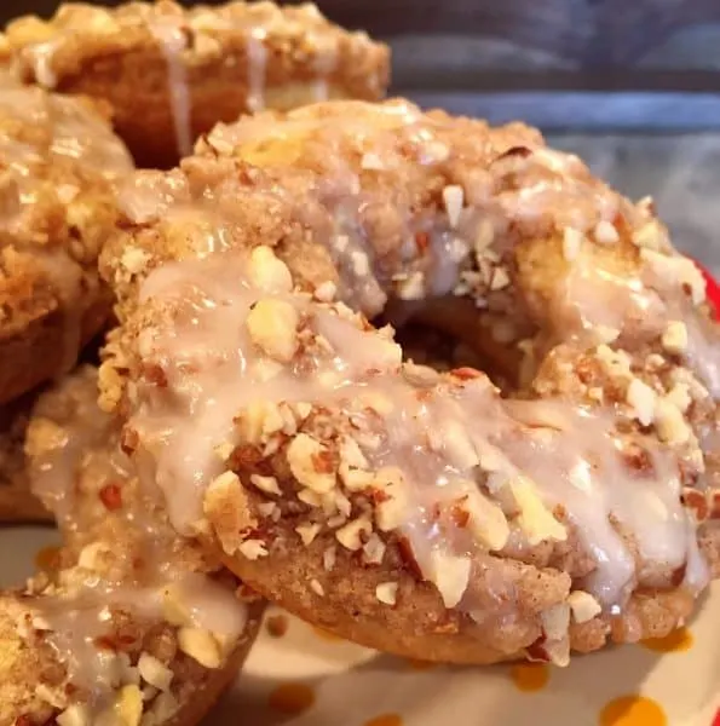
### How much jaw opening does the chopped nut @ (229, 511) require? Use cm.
0.6 centimetres

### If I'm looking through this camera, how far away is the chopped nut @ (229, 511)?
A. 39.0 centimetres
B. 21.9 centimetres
B

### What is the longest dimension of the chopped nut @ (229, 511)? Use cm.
1.0 centimetres

